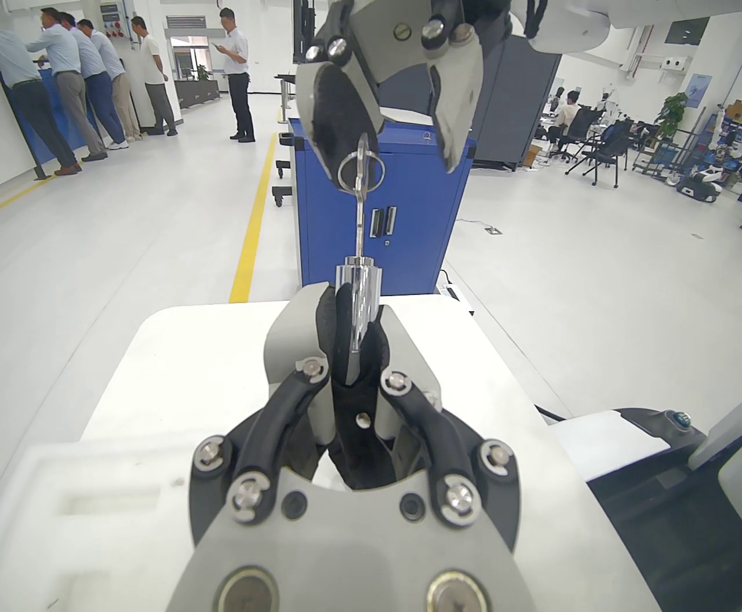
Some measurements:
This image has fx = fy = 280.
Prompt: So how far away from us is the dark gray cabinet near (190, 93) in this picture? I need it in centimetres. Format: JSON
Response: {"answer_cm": 517.9}

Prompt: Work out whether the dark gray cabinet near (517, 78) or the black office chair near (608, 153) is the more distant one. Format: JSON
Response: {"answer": "black office chair"}

